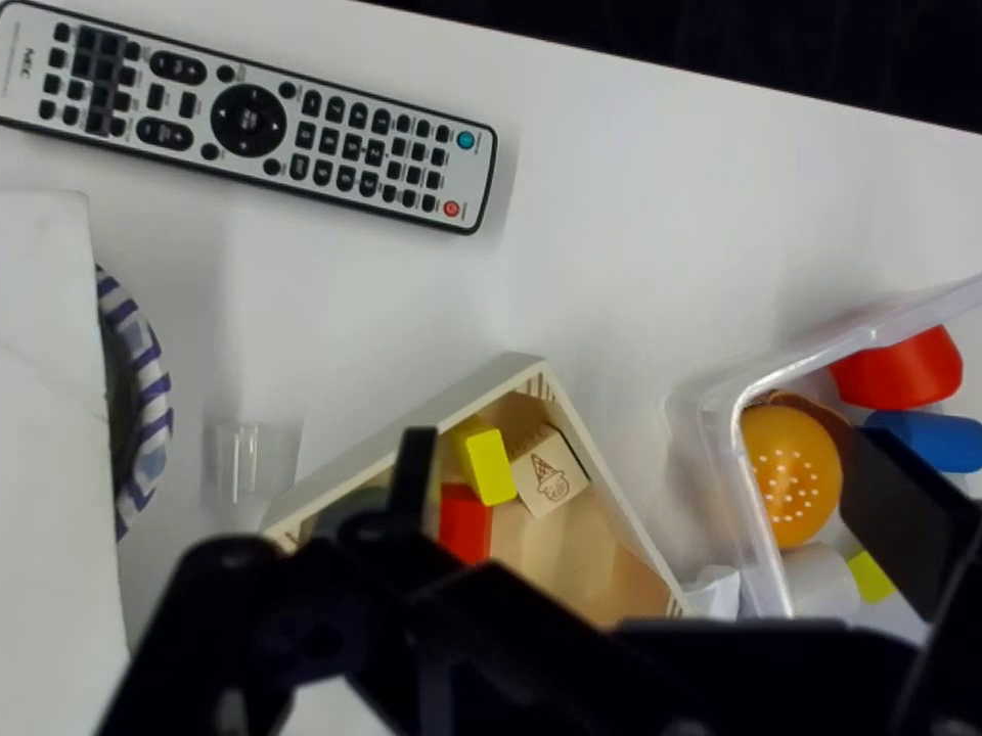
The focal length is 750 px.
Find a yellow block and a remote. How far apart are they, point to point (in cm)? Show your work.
Yellow block: at (489, 464), depth ≈ 30.8 cm
Remote: at (236, 117), depth ≈ 31.7 cm
Offset in the image plane ≈ 18.1 cm
Depth offset = 31.7 − 30.8 = 0.9 cm
Straight-line distance = √(offset in the image plane² + depth offset²) = √(18.1² + 0.9²) = 18.1 cm
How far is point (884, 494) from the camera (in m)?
0.14
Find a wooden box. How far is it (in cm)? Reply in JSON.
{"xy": [496, 376], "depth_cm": 33.6}
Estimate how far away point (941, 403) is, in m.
0.41
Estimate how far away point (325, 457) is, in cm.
35.3
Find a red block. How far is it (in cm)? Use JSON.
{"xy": [463, 522], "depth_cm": 32.9}
